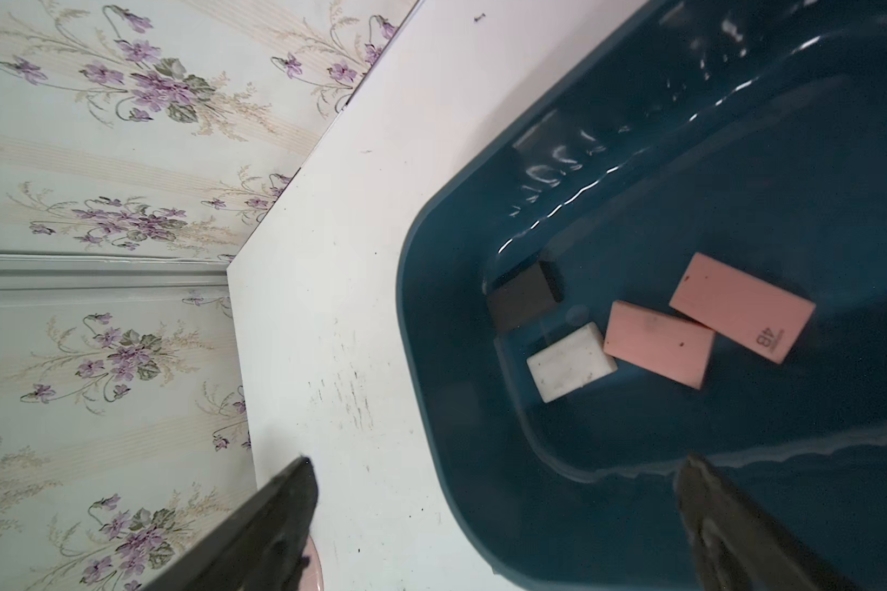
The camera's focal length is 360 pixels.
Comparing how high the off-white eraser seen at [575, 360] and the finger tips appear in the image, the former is higher.
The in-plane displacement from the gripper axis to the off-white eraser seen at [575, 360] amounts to 0.040 m to the right and 0.037 m down.
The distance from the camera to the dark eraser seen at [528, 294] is 0.209 m.
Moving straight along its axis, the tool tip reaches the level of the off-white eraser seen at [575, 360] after 0.087 m.
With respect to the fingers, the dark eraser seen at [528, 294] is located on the right.
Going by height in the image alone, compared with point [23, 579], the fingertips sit higher.
